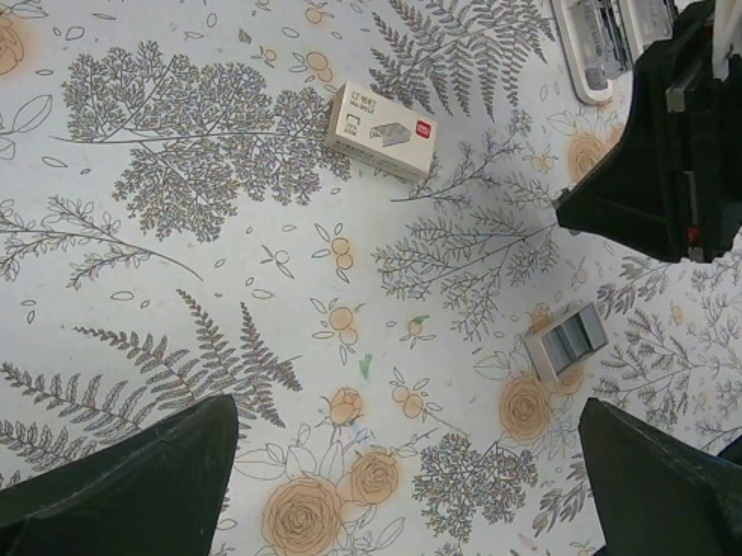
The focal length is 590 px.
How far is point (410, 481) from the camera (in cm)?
31.1
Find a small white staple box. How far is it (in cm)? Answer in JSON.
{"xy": [374, 131], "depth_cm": 29.7}
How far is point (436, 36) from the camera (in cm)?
34.0
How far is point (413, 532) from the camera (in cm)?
31.0
